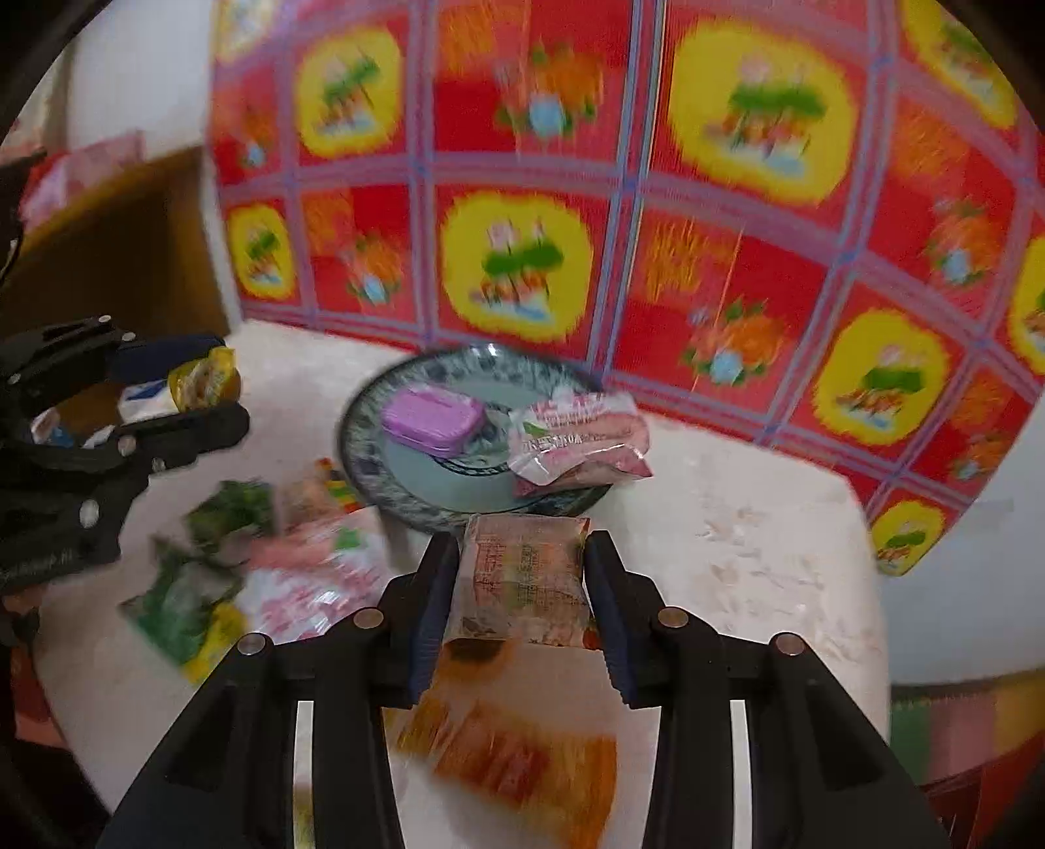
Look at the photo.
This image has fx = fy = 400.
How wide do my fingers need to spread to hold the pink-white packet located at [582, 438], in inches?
Somewhere near 2.8 inches.

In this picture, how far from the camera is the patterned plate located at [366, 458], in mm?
Estimated at 219 millimetres.

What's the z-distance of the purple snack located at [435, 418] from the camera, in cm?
About 23.2 centimetres from the camera.

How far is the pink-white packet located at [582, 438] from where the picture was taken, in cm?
19.0 centimetres, roughly.

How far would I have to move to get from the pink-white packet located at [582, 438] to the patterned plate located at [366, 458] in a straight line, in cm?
About 12.2 centimetres apart.

